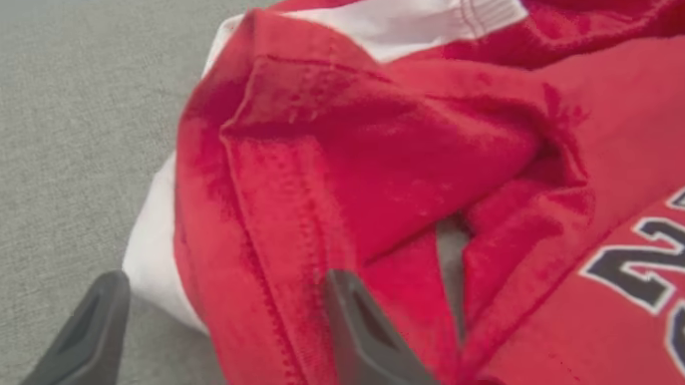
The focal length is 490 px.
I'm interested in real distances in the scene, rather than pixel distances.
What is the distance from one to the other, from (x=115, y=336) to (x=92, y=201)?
88mm

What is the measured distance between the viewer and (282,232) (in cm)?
10.9

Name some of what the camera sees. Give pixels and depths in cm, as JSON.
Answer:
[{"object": "garment", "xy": [494, 118], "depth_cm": 14.5}]

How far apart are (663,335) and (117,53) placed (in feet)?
0.729

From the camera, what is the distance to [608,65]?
0.552 feet

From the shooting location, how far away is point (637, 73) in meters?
0.166

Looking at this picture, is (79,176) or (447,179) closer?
(447,179)

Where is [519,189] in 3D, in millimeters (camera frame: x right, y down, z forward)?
(48, 0, 150)

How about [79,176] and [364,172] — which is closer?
[364,172]

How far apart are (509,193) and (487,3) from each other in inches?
2.60

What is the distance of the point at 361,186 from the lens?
0.416ft

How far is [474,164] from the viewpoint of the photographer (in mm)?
137

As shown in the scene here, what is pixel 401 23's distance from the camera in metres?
0.177

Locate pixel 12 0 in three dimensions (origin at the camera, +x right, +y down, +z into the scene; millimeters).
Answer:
(-339, -203, 463)

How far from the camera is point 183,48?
0.743 ft

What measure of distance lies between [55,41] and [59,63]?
23 millimetres

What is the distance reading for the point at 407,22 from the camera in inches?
6.97

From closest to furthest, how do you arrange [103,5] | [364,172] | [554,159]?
[364,172] < [554,159] < [103,5]
